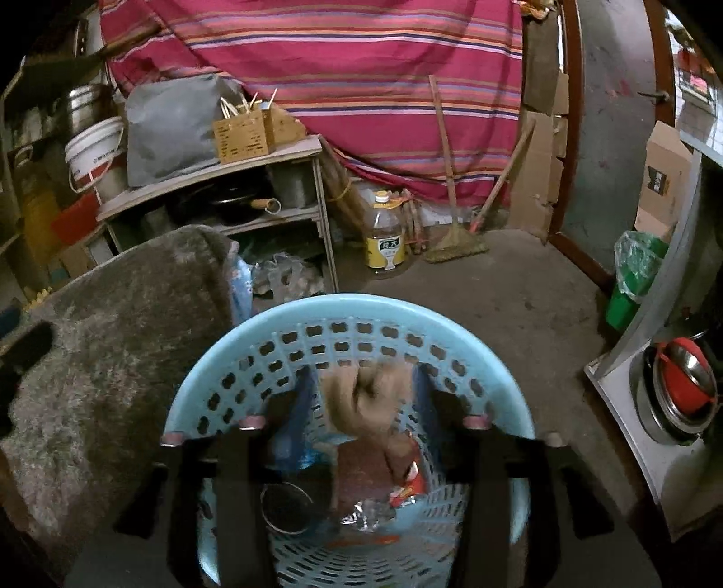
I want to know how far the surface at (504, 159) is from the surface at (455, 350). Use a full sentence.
The estimated distance from the surface at (455, 350) to the surface at (504, 159) is 137.0 cm.
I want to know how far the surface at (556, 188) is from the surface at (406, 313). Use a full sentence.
The estimated distance from the surface at (406, 313) to the surface at (556, 188) is 142.1 cm.
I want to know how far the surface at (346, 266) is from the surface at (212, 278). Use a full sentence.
The estimated distance from the surface at (212, 278) to the surface at (346, 266) is 83.3 cm.
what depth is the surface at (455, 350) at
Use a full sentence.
The surface at (455, 350) has a depth from the camera of 21.3 cm.
